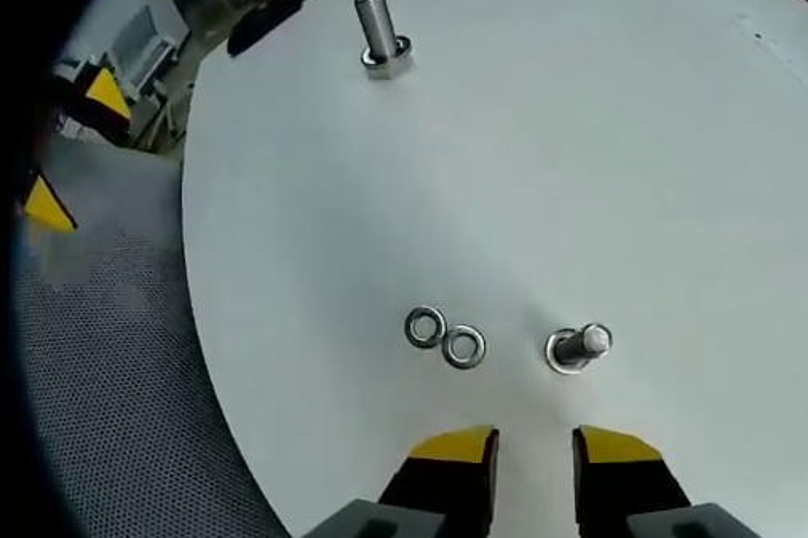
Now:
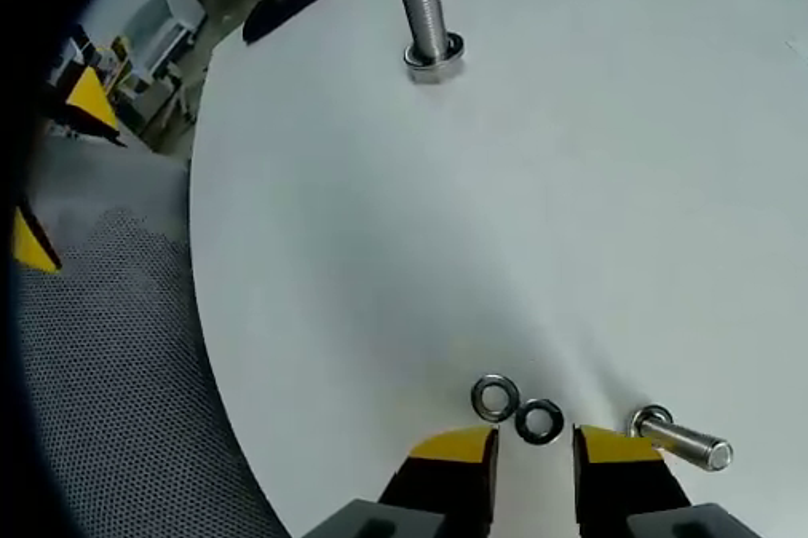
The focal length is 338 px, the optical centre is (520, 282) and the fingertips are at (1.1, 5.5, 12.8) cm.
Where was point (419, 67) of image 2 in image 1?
[373, 66]
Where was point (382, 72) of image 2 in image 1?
[343, 74]
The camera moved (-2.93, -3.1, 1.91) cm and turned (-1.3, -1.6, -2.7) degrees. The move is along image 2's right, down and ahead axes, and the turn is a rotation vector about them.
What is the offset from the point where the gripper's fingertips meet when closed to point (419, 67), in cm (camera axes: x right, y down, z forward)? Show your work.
Same point in image 1: (373, 66)
Lens distortion: too large to triangulate
Depth ≈ 16.1 cm
Right of the camera ≈ -5.9 cm
Down from the camera ≈ -12.4 cm
From the fingertips = (right, down, depth) - fingertips = (-5.9, -12.4, 16.1) - (1.1, 5.5, 12.8) = (-7.0, -17.9, 3.3) cm
Would the fingertips close on that exact spot? no
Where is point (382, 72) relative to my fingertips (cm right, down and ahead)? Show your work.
Same point in image 1: (343, 74)
Lens distortion: too large to triangulate
Depth ≈ 18.0 cm
Right of the camera ≈ -9.2 cm
Down from the camera ≈ -14.0 cm
From the fingertips = (right, down, depth) - fingertips = (-9.2, -14.0, 18.0) - (1.1, 5.5, 12.8) = (-10.3, -19.5, 5.2) cm
Would the fingertips close on that exact spot? no
